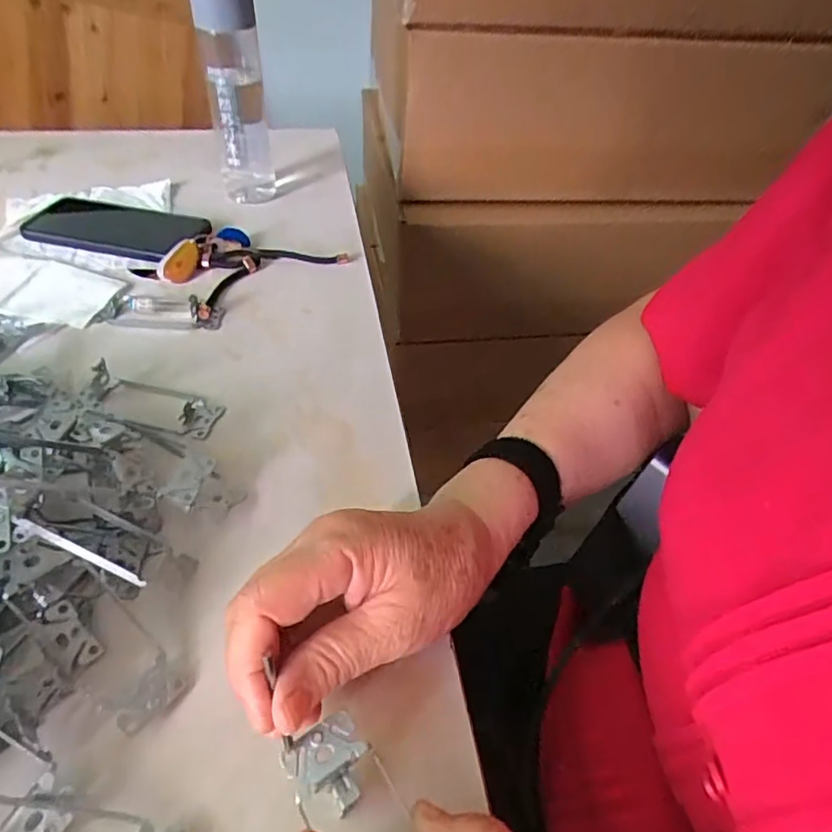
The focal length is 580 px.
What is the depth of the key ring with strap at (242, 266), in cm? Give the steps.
Edges: (130, 271), (352, 256)
True size across the line of sight ~ 20.8 cm
Apparent size = sqrt((352 - 130)**2 + (271 - 256)**2) = 223 px
Depth = focal length * true size / apparent size = 580 * 20.8 / 223 = 54.1 cm
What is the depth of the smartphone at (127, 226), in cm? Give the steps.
Edges: (40, 211), (204, 238)
True size across the line of sight ~ 16.4 cm
Apparent size = sqrt((204 - 40)**2 + (238 - 211)**2) = 166 px
Depth = focal length * true size / apparent size = 580 * 16.4 / 166 = 57.3 cm
